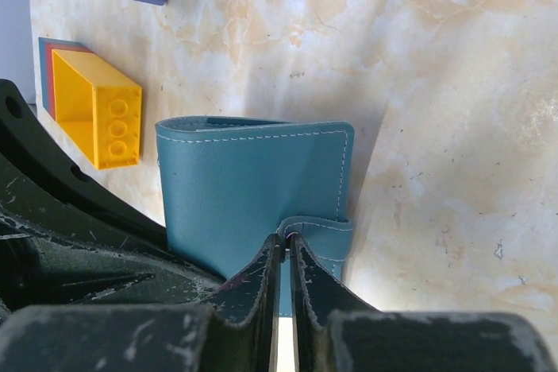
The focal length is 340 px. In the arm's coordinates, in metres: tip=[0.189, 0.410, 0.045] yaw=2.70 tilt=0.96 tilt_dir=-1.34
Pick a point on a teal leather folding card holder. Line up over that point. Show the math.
Teal leather folding card holder: at (254, 172)
Going straight down, the gripper lands at: (326, 227)
Offset right in the image ≈ -0.003 m
Offset up in the image ≈ 0.030 m
Image right, in the arm's axes = (cos(yaw), sin(yaw)) = (cos(2.70), sin(2.70)) = (-0.904, 0.427)
Image up, in the arm's axes = (-sin(yaw), cos(yaw)) = (-0.427, -0.904)
Move = offset right × image right + offset up × image up = -0.003 × (-0.904, 0.427) + 0.030 × (-0.427, -0.904) = (-0.010, -0.028) m
Goal = tip + move = (0.189, 0.410) + (-0.010, -0.028) = (0.179, 0.382) m
Length of the move = √((-0.010)² + (-0.028)²) = 0.030 m
Already lined up (within 0.02 m)? 0.030 ≥ 0.02, so no
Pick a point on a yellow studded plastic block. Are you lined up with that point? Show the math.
Yellow studded plastic block: at (98, 95)
Going straight down, the gripper lands at: (326, 227)
Offset right in the image ≈ -0.165 m
Offset up in the image ≈ 0.070 m
Image right, in the arm's axes = (cos(yaw), sin(yaw)) = (cos(2.70), sin(2.70)) = (-0.904, 0.427)
Image up, in the arm's axes = (-sin(yaw), cos(yaw)) = (-0.427, -0.904)
Move = offset right × image right + offset up × image up = -0.165 × (-0.904, 0.427) + 0.070 × (-0.427, -0.904) = (0.119, -0.134) m
Goal = tip + move = (0.189, 0.410) + (0.119, -0.134) = (0.308, 0.276) m
Length of the move = √(0.119² + (-0.134)²) = 0.179 m
Lined up (within 0.02 m)? 0.179 ≥ 0.02, so no
